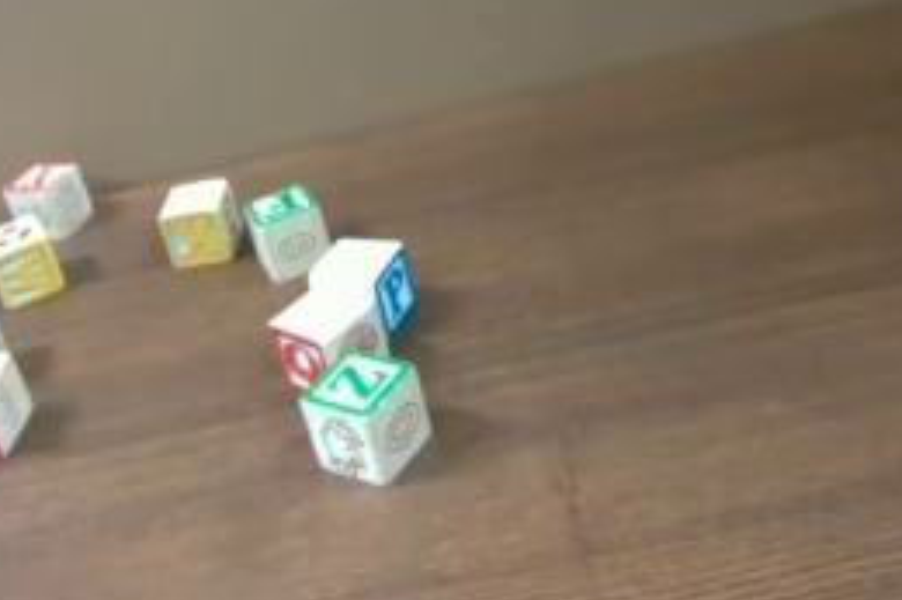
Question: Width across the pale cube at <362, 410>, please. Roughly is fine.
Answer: Something like 2 inches.

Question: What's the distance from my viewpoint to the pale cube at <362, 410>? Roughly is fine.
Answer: 15 inches or so.

